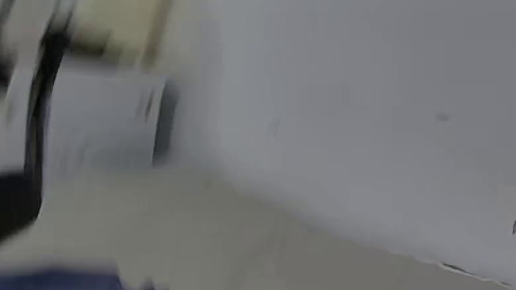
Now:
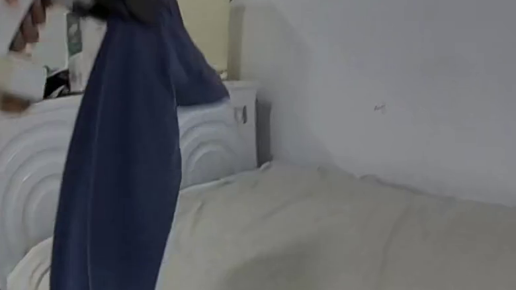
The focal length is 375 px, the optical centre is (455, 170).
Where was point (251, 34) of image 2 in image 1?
[175, 23]
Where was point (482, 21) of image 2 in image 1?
[384, 60]
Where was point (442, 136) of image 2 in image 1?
[326, 165]
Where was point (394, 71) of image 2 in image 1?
[294, 92]
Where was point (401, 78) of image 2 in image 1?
[299, 100]
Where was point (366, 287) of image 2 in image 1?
out of view
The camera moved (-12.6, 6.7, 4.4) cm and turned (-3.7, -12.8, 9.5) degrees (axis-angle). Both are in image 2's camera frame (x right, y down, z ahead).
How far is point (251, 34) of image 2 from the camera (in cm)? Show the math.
Match in image 1: (175, 23)
Lens distortion: too large to triangulate
Estimated depth ~ 162.9 cm
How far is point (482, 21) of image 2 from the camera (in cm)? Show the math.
Match in image 1: (384, 60)
Lens distortion: too large to triangulate
Estimated depth ~ 122.2 cm
